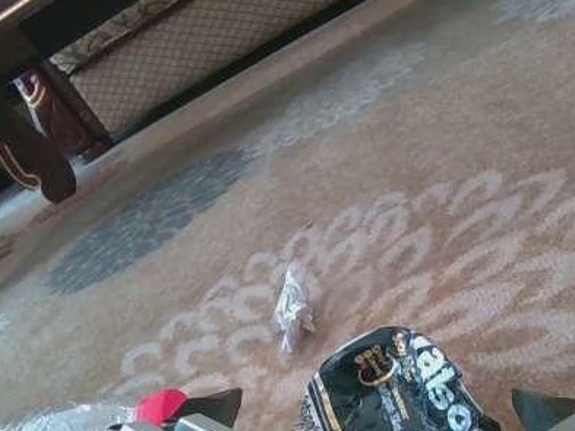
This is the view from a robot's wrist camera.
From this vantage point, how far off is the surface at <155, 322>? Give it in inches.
Approx. 21.5 in
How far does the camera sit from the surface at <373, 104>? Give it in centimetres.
Approx. 77.7 cm
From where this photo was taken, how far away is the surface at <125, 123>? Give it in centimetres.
Approx. 204.5 cm
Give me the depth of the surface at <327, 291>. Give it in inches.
Approx. 16.4 in
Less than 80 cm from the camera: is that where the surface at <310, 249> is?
Yes
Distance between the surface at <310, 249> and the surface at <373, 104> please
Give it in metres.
Approx. 0.347 m
